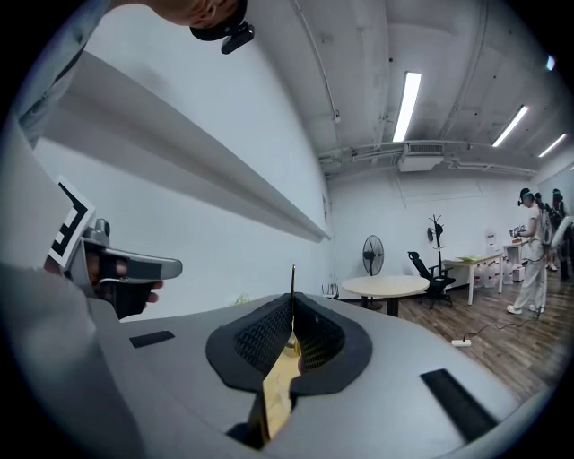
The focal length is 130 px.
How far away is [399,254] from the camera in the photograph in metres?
2.361

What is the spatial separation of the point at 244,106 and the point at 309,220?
45.36 inches

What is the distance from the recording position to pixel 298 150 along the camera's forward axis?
4.051ft

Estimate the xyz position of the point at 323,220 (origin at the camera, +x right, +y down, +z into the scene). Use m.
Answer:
(0.558, -0.124, 2.178)

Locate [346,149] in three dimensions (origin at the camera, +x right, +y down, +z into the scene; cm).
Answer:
(112.6, -154.4, 232.8)

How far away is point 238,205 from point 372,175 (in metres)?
3.437

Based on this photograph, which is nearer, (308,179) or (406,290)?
(406,290)

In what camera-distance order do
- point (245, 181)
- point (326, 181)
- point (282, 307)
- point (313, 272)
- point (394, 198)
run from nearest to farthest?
point (282, 307)
point (245, 181)
point (313, 272)
point (394, 198)
point (326, 181)

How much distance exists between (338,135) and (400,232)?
7.655ft

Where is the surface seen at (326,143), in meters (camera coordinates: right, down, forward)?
(0.697, -1.557, 2.230)

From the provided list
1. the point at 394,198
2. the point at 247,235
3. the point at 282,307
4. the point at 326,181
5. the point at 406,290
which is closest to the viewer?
the point at 282,307

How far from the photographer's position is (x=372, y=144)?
2095mm

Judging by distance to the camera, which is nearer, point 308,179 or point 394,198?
point 308,179

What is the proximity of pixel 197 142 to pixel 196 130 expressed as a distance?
2.14 inches

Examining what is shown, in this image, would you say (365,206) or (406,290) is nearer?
(406,290)

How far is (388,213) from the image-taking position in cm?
260.6

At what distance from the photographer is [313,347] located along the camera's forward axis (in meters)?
0.071

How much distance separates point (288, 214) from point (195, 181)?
2.750 feet

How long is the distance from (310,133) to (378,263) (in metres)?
2.762

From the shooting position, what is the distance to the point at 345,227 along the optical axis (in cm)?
299.1

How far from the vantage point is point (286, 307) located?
0.303 ft

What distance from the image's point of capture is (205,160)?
1.434 ft

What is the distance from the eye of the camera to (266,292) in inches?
32.30
